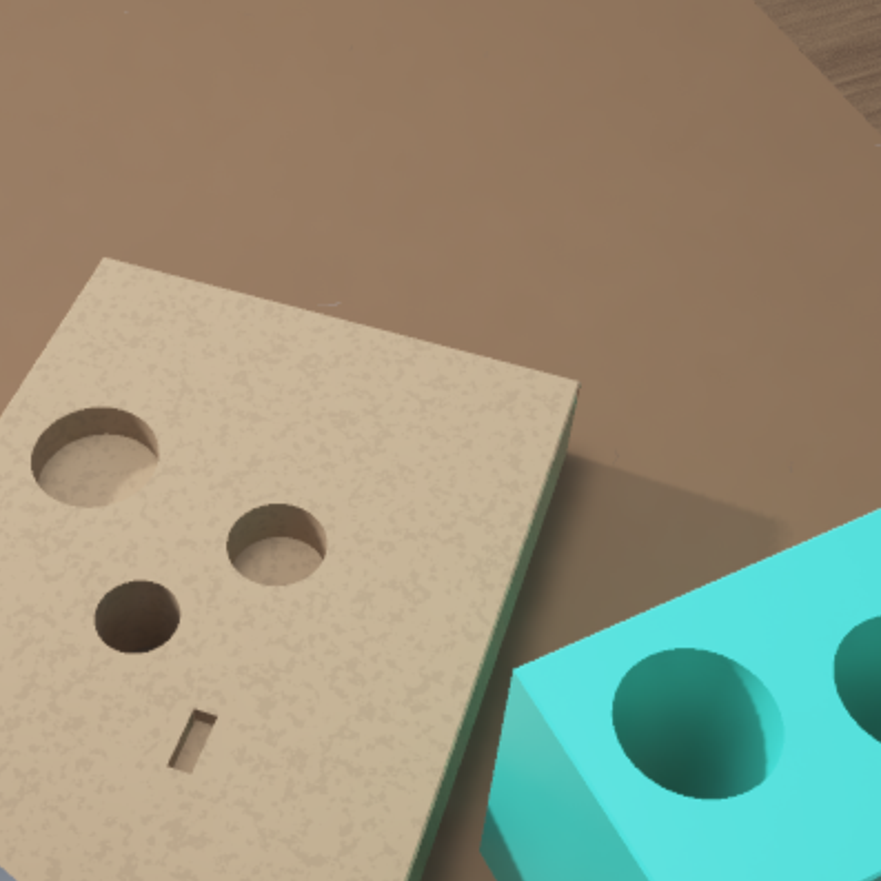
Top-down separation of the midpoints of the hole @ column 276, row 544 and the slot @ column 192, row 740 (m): 0.044 meters
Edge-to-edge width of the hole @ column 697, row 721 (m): 0.024 meters
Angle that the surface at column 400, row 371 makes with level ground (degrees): 0°
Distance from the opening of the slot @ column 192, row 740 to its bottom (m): 0.004 meters
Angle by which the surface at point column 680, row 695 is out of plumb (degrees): 0°
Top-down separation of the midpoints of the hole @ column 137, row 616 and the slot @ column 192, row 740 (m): 0.028 meters
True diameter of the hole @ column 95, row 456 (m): 0.026 meters
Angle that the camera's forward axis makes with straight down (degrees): 39°
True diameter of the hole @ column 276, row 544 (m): 0.019 meters
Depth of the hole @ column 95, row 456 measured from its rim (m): 0.009 meters
